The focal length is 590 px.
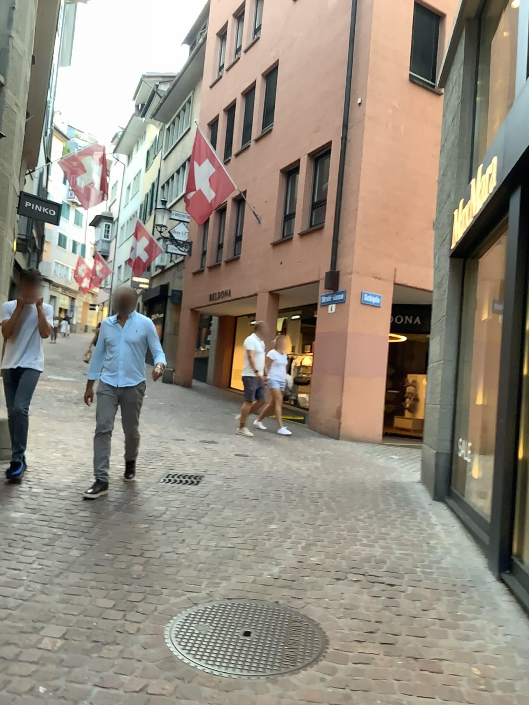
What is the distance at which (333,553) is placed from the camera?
383cm

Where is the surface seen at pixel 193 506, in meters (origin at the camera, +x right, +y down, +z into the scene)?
(-0.56, 1.29, 4.68)

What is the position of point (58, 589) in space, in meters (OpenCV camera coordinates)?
(-1.04, 1.24, 2.98)

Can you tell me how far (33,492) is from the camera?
460 centimetres

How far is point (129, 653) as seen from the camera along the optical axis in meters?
2.43

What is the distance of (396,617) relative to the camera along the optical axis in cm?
292

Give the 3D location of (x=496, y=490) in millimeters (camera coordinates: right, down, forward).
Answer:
(1398, 874, 3533)

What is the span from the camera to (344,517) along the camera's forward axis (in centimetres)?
473

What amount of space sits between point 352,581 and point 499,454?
3.71ft

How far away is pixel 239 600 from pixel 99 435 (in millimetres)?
2179

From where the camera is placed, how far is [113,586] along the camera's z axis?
3057mm

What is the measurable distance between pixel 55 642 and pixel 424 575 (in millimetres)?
2107

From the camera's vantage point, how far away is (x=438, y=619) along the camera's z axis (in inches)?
115

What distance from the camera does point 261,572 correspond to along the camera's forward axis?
340 cm

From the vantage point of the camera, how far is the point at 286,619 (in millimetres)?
2820
